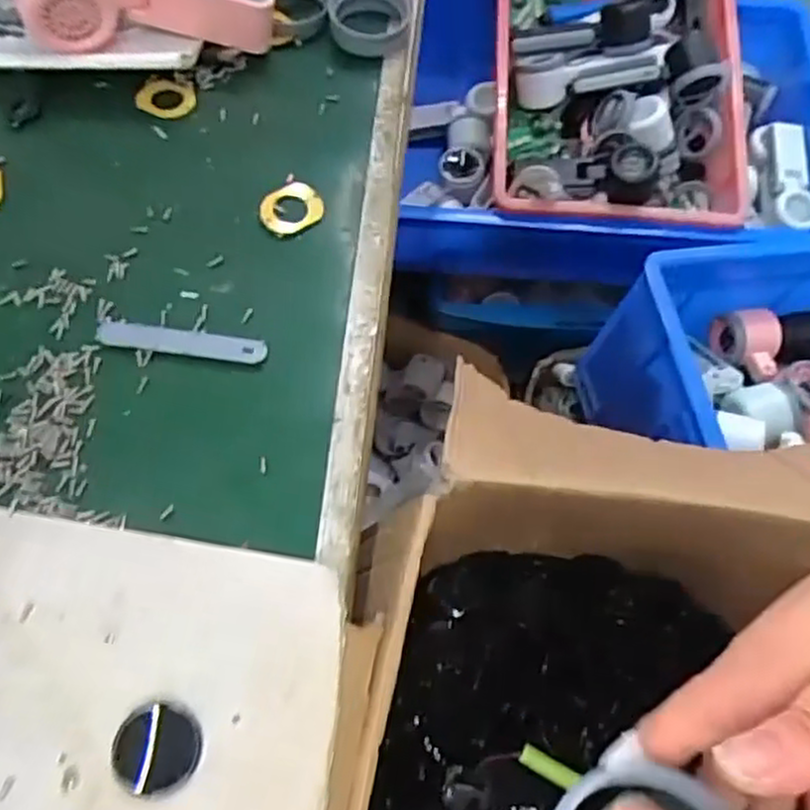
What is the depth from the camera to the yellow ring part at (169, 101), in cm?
51.2
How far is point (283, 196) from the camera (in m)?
0.47
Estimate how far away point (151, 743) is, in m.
0.33
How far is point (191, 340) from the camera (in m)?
0.43
